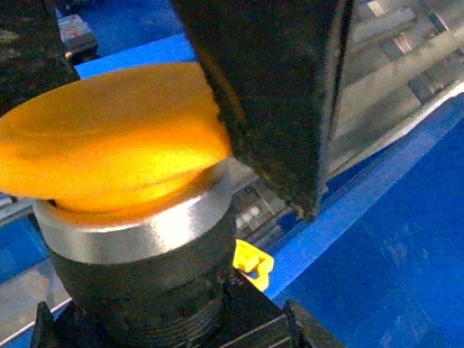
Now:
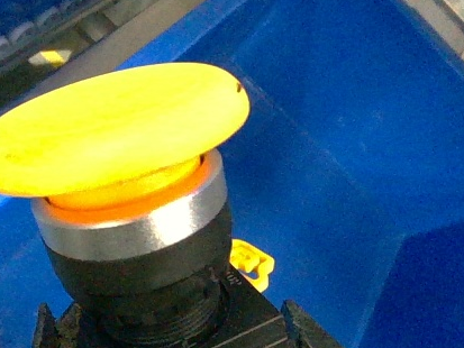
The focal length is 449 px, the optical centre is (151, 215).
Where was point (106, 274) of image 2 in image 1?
on the gripper
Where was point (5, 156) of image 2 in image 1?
moved
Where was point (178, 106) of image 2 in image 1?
moved
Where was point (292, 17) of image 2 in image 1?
[424, 173]
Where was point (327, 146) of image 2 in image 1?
[426, 297]
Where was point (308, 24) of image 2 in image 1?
[439, 183]
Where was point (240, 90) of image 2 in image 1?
moved
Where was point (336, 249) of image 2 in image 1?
out of view
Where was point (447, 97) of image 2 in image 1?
out of view
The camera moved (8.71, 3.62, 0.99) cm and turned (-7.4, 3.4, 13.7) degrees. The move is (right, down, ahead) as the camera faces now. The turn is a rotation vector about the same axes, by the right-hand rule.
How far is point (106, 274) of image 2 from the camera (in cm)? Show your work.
Match in image 1: it moves with the camera, so can't triangulate
Depth by eye ≈ 7.1 cm
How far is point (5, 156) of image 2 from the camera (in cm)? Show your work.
Match in image 1: it moved, so can't triangulate
Depth by eye ≈ 6.7 cm
